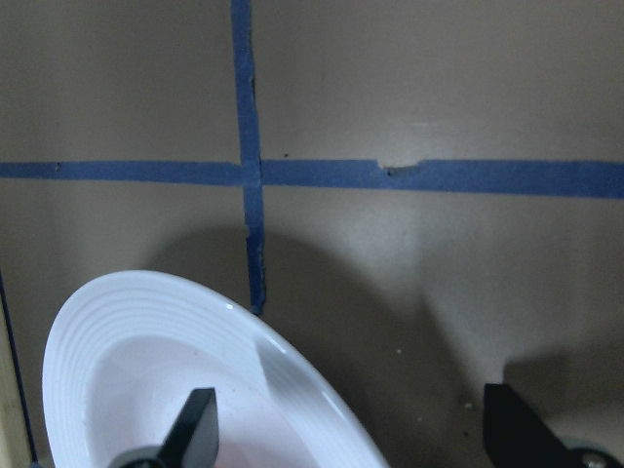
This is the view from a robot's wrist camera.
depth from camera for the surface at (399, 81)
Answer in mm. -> 142 mm
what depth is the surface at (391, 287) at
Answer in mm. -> 158 mm
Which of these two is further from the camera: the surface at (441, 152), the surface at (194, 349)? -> the surface at (194, 349)
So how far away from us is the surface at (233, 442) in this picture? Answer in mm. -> 210 mm
